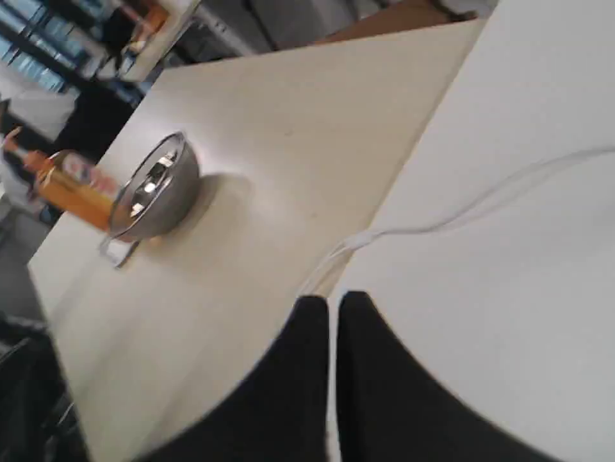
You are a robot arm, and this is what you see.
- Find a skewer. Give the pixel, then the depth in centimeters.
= can't see any skewer
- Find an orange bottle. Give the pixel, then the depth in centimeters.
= <69, 190>, 114 cm
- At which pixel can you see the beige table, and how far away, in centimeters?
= <275, 116>, 105 cm
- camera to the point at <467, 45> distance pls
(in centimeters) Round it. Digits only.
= 71
